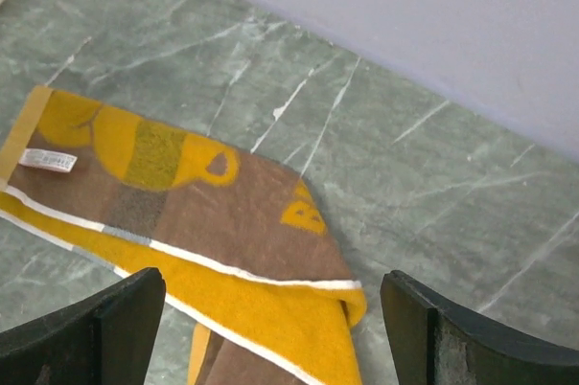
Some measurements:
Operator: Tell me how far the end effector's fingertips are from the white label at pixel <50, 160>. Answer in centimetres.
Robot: 32.7
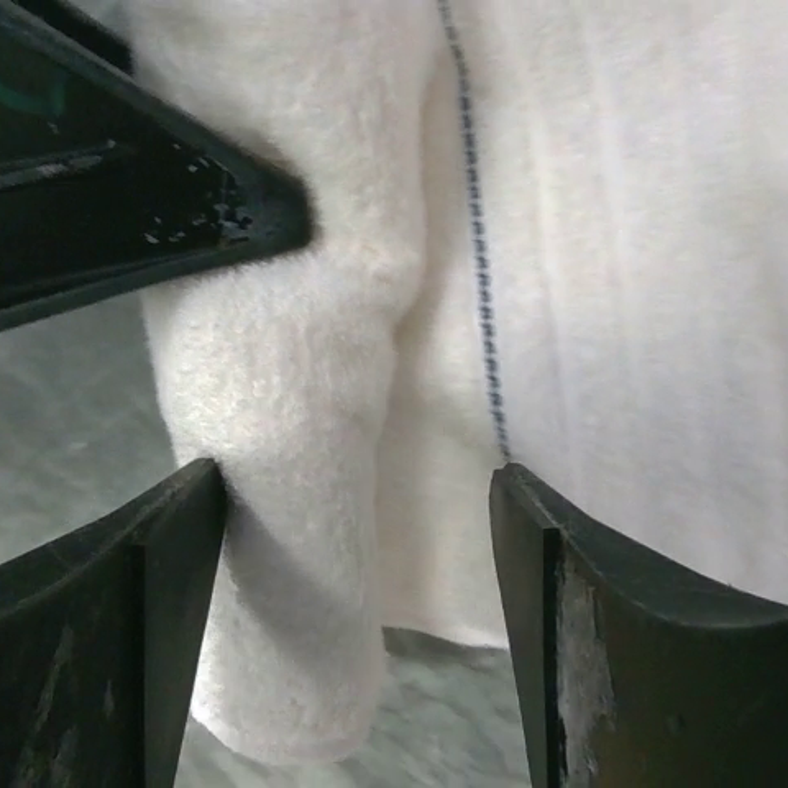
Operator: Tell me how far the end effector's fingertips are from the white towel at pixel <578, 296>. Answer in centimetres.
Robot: 5.9
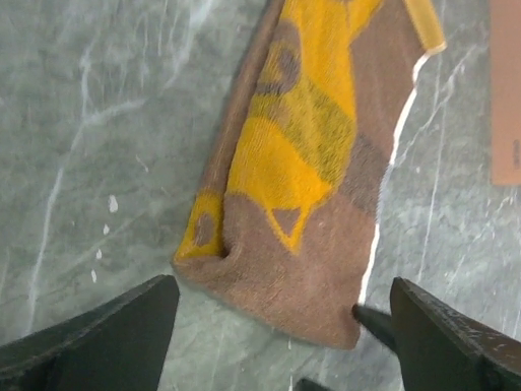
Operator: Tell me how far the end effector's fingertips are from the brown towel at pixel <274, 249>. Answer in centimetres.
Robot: 7.2
